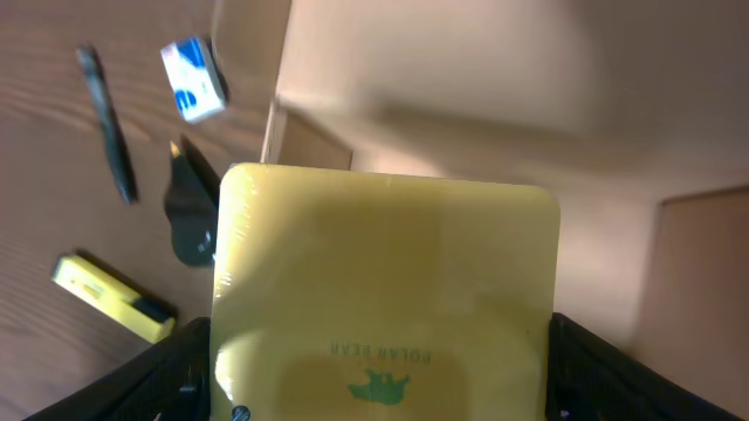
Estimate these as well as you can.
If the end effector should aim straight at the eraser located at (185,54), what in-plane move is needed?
The alignment correction needed for the eraser located at (185,54) in the end effector's frame is 13.6 cm left and 6.0 cm up.

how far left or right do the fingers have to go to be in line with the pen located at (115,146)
The side offset from the fingertips to the pen located at (115,146) works out to 20.5 cm left.

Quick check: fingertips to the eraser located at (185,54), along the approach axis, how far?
Ignoring sideways offset, the eraser located at (185,54) is ahead of the fingertips along the gripper's axis by 22.3 cm.

